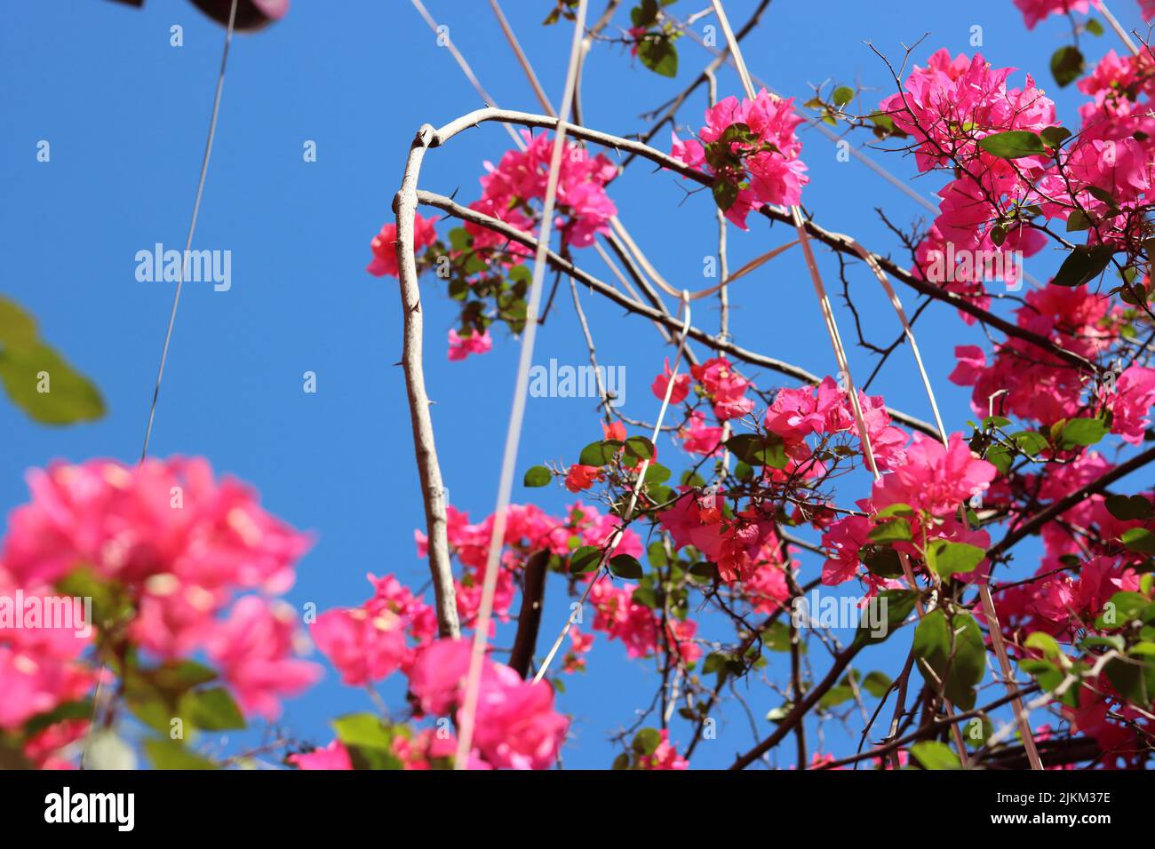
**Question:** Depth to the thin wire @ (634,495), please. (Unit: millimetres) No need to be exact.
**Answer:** 1190mm.

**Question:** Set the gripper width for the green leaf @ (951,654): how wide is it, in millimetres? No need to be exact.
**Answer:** 52mm.

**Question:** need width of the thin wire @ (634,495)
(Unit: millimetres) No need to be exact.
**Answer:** 4mm.

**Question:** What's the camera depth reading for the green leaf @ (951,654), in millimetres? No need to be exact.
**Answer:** 965mm.

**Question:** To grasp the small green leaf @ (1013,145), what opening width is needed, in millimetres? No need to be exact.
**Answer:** 26mm.

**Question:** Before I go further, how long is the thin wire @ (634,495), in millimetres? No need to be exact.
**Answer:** 381mm.

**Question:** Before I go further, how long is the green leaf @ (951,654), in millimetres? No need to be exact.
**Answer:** 80mm.

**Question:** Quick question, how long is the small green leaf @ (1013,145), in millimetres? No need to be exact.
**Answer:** 58mm.

